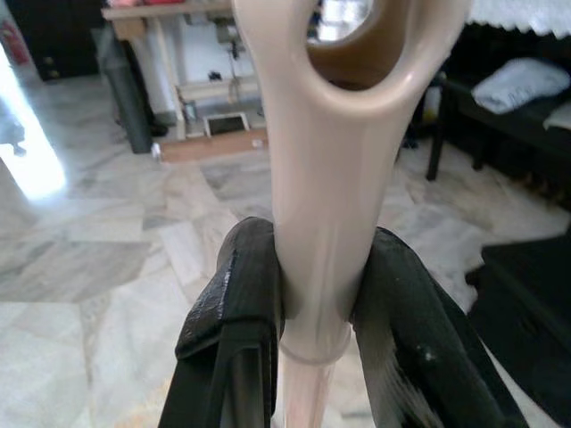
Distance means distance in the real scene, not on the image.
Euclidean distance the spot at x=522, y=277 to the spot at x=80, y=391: 107 centimeters
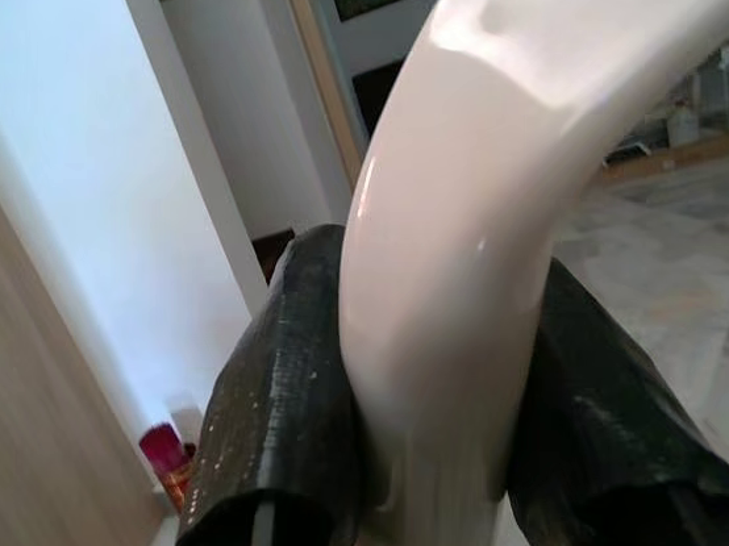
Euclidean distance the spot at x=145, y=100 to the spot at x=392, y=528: 107 centimeters
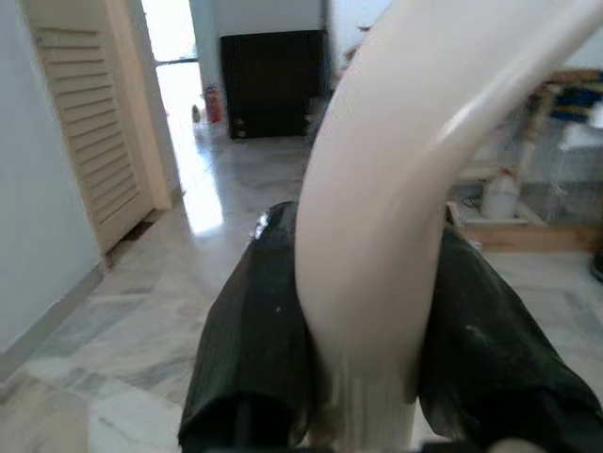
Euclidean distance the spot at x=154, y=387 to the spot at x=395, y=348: 111 centimeters
